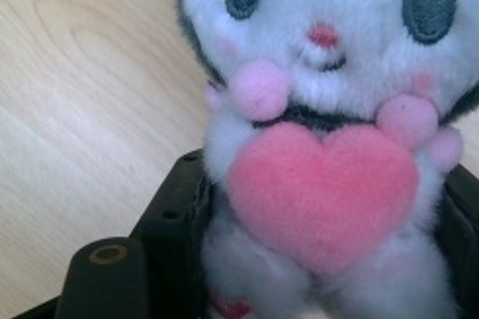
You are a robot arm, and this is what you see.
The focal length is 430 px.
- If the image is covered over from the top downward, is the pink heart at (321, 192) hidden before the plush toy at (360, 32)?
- no
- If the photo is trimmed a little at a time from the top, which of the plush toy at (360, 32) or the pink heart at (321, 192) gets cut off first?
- the plush toy
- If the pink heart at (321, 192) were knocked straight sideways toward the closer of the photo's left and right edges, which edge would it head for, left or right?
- right
